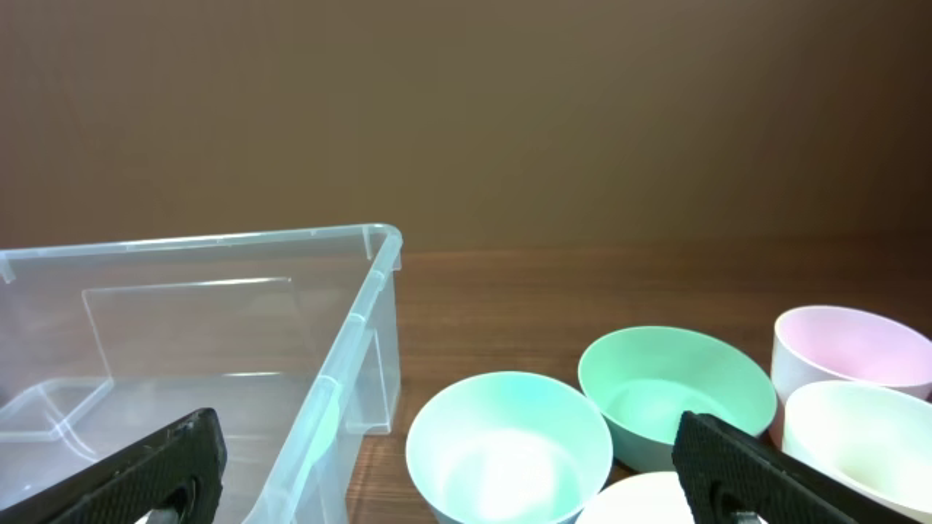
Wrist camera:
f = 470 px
* **the pale cyan bowl seen at [510, 441] observed depth:** 0.326 m
* **hand lateral shift for the pale cyan bowl seen at [510, 441]:** 0.032 m to the right
* **Tool tip up/down in camera frame to the pale cyan bowl seen at [510, 441]:** down
* **the pink cup seen at [836, 342] left/right of gripper:** right
